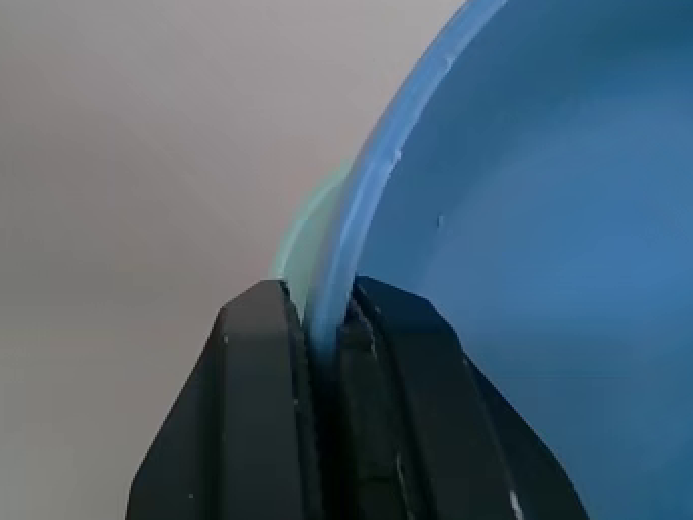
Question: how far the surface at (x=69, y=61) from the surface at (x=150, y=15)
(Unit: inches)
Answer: About 1.6 inches apart.

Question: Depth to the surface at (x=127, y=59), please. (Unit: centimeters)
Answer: Approximately 28.2 centimeters.

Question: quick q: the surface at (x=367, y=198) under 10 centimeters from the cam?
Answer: yes

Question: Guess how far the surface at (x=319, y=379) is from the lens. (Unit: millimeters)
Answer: That's 79 millimeters.

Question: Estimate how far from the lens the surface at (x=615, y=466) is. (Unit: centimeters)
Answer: 14.1 centimeters, roughly.

